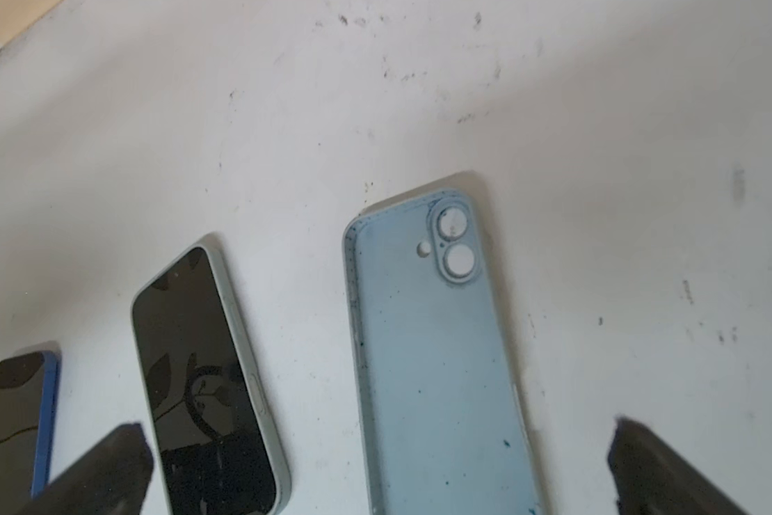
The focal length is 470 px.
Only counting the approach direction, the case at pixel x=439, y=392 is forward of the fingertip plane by 91 millimetres.
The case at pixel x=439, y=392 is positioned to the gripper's right.
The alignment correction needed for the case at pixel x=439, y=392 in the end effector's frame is 29 millimetres to the right and 87 millimetres down.
